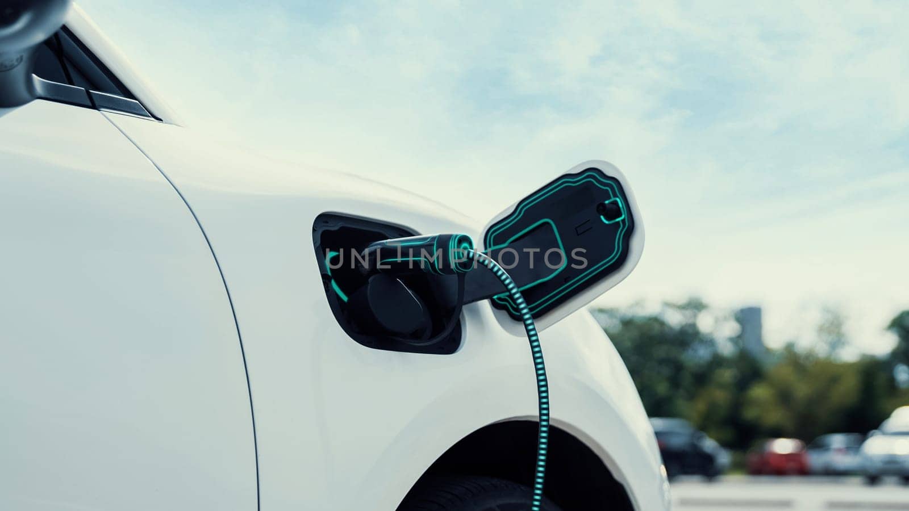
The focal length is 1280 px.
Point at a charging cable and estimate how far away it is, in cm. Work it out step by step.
Position in the image: (458, 264)
Edge pixels: (420, 237), (540, 505)
Size in the image = sqrt((540 - 420)^2 + (505 - 237)^2) = 294 px
True size ≈ 36.7 cm
Distance = focal length * true size / size in the image = 1280 * 36.7 / 294 = 159.8 cm
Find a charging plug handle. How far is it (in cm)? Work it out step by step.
Position in the image: (421, 255)
Edge pixels: (363, 258), (472, 248)
Size in the image = sqrt((472 - 363)^2 + (258 - 248)^2) = 109 px
True size ≈ 13.7 cm
Distance = focal length * true size / size in the image = 1280 * 13.7 / 109 = 160.9 cm
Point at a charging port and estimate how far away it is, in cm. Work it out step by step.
Position in the image: (380, 293)
Edge pixels: (313, 227), (454, 351)
Size in the image = sqrt((454 - 313)^2 + (351 - 227)^2) = 188 px
True size ≈ 23.7 cm
Distance = focal length * true size / size in the image = 1280 * 23.7 / 188 = 161.4 cm
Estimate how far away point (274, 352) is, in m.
1.460
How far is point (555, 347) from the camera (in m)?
1.776
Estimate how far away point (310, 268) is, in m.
1.537
